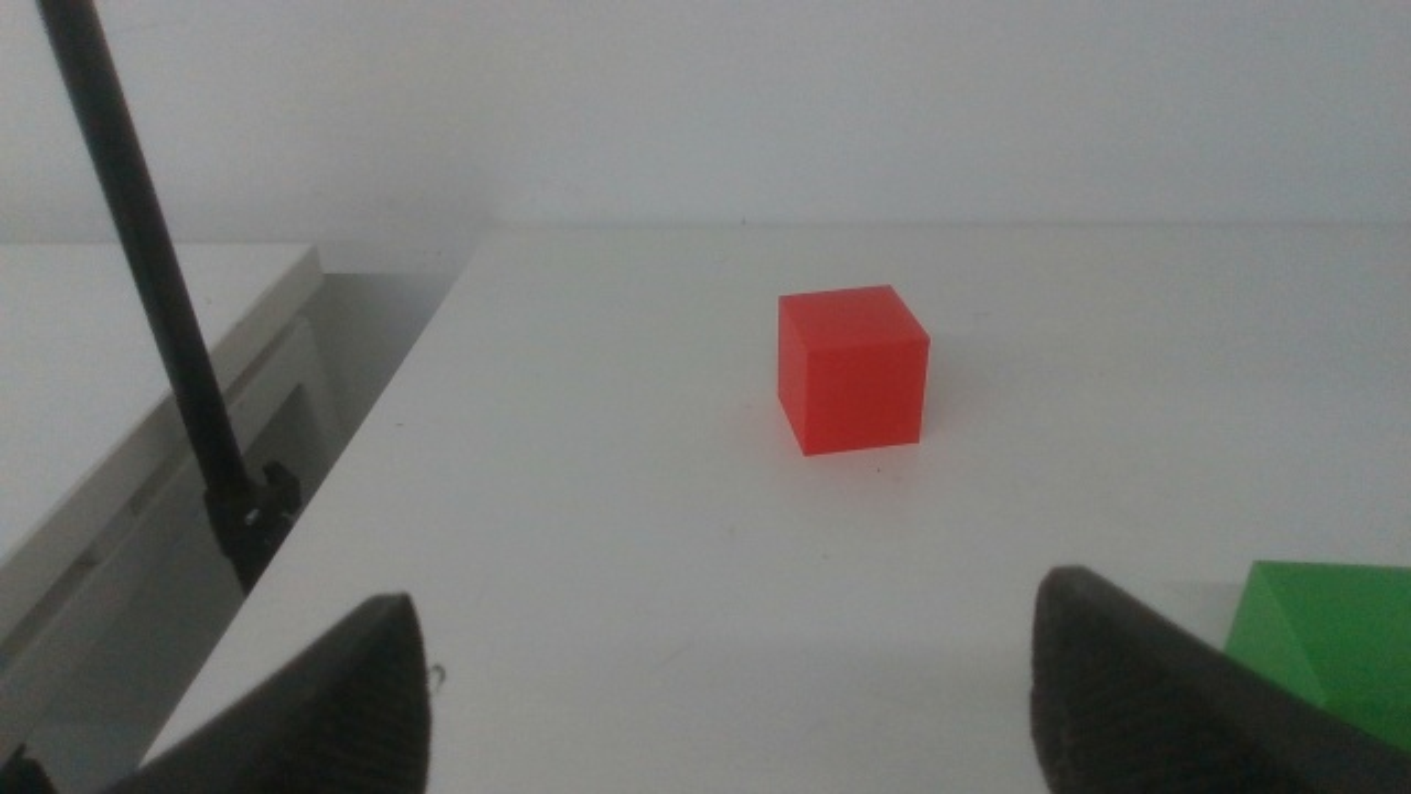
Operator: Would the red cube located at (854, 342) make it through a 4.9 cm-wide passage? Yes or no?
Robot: No.
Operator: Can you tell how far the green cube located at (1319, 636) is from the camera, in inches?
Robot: The camera sees the green cube located at (1319, 636) at a depth of 10 in.
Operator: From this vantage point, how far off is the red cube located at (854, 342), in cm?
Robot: The range from the camera to the red cube located at (854, 342) is 40 cm.
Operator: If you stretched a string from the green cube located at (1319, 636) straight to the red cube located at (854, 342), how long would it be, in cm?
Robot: The green cube located at (1319, 636) and the red cube located at (854, 342) are 19 cm apart.
